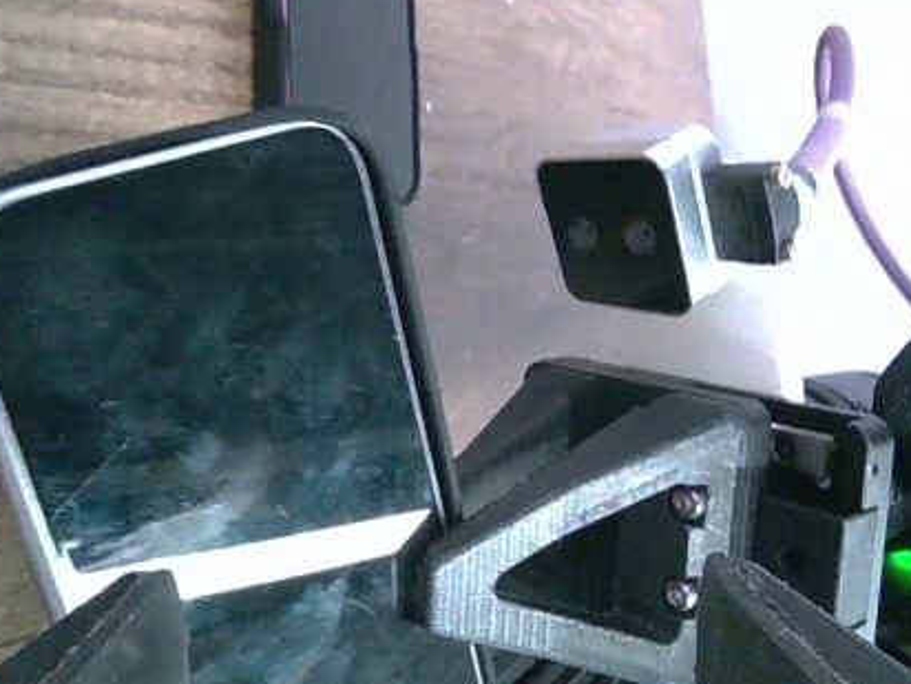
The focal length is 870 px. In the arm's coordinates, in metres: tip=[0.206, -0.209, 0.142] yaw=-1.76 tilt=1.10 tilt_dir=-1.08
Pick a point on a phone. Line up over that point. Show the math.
Phone: at (184, 315)
Where the gripper would land: (87, 572)
Gap right in the image ≈ 0.007 m
Gap up in the image ≈ 0.039 m
Image right, in the arm's axes = (cos(yaw), sin(yaw)) = (cos(-1.76), sin(-1.76)) = (-0.188, -0.982)
Image up, in the arm's axes = (-sin(yaw), cos(yaw)) = (0.982, -0.188)
Move = gap right * image right + gap up * image up = 0.007 * (-0.188, -0.982) + 0.039 * (0.982, -0.188) = (0.037, -0.014) m
New position = tip + move = (0.206, -0.209) + (0.037, -0.014) = (0.243, -0.223) m
Distance to move = sqrt(0.037^2 + (-0.014)^2) = 0.040 m
Lined up before the move (within 0.02 m)? 0.040 >= 0.02, so no
